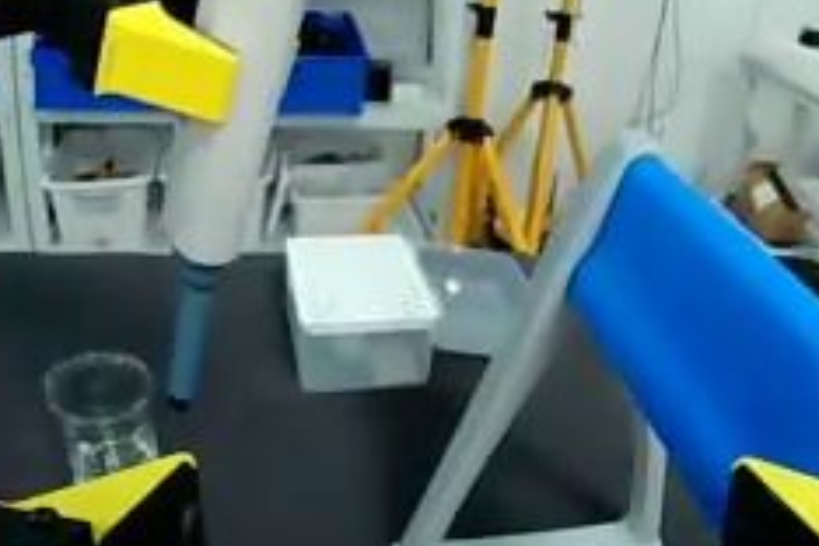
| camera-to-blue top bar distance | 0.211 m |
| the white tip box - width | 0.112 m |
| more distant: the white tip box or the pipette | The white tip box |
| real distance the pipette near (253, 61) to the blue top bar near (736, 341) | 0.163 m |
